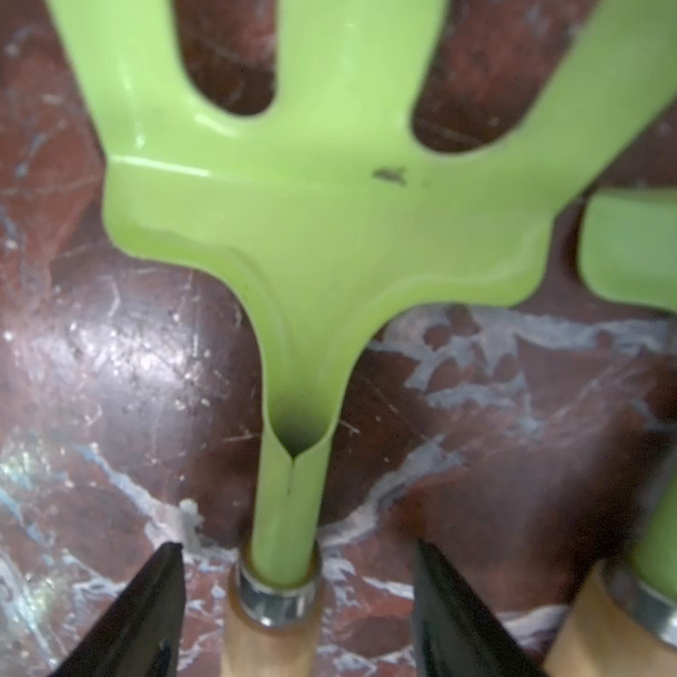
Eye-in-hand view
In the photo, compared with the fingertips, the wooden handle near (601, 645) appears lower.
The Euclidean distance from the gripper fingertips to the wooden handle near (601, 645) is 70 mm.
